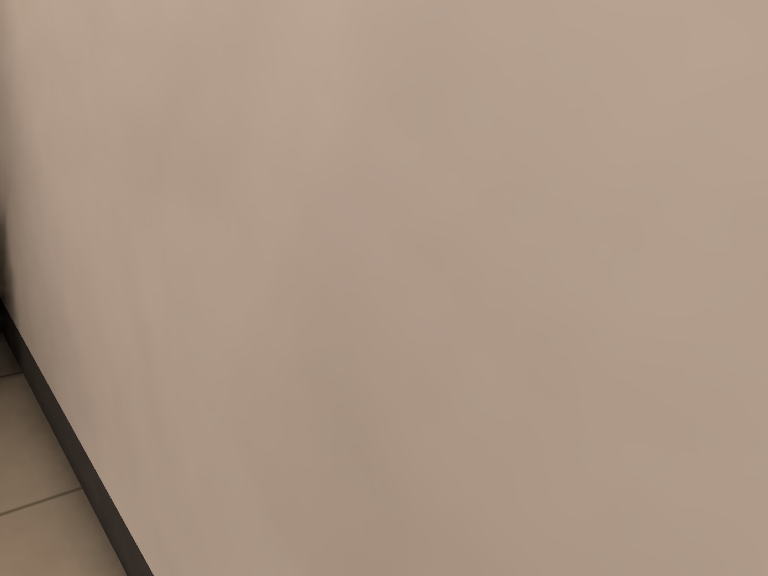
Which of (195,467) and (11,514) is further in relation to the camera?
(11,514)

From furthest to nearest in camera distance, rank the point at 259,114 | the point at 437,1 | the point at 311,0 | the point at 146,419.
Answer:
1. the point at 146,419
2. the point at 259,114
3. the point at 311,0
4. the point at 437,1

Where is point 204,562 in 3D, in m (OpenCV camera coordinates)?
(-0.157, 0.241, 0.617)

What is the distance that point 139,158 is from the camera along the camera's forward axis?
0.567m

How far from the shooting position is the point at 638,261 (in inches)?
8.83

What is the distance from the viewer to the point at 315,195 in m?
0.369

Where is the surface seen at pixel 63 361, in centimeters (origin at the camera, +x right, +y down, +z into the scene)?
(-42.3, 9.7, 92.9)

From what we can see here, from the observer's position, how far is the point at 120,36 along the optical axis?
1.813 feet

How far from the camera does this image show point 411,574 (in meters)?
0.360

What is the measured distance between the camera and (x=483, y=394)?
0.293m

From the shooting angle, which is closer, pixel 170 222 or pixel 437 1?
pixel 437 1

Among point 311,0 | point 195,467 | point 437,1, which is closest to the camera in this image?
point 437,1

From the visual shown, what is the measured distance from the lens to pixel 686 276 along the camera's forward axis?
0.696 ft

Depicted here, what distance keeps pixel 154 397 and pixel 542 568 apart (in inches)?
17.94

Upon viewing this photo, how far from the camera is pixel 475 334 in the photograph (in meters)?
0.290

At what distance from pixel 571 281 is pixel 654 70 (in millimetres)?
74

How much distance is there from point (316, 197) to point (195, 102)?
0.152 meters

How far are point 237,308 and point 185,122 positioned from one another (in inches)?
5.26

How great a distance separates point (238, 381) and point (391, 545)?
0.571ft

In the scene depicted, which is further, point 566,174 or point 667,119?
point 566,174

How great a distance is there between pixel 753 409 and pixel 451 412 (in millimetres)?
134

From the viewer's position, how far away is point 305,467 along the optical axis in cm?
43.2

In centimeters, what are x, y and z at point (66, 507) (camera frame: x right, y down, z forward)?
(-42.7, 29.5, 94.6)
